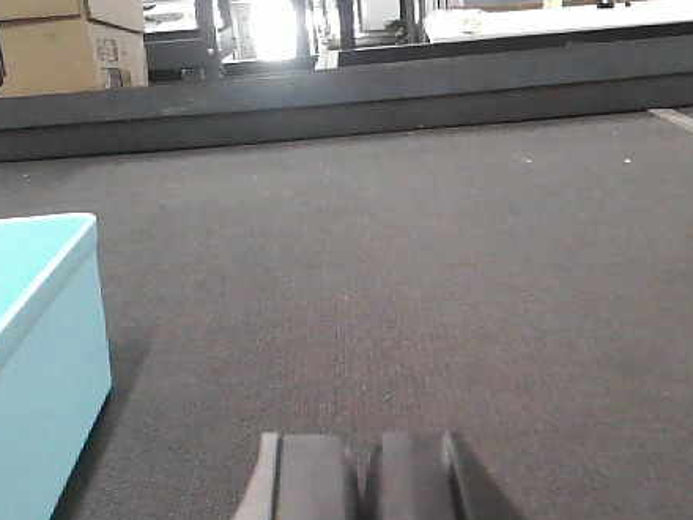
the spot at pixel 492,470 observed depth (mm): 339
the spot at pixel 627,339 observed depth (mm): 434
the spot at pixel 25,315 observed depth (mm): 311
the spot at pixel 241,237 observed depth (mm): 652
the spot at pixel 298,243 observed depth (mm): 624
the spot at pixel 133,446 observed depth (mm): 378
